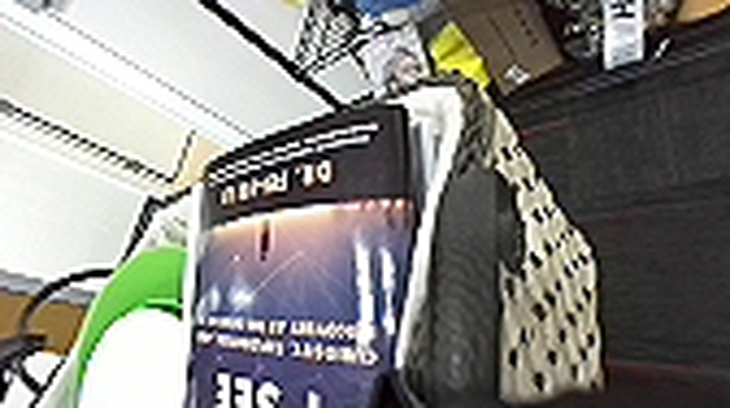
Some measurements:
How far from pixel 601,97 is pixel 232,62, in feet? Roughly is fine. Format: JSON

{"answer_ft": 4}

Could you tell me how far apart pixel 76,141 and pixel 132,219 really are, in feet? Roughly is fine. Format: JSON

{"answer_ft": 2}

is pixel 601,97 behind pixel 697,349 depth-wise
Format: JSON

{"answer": true}

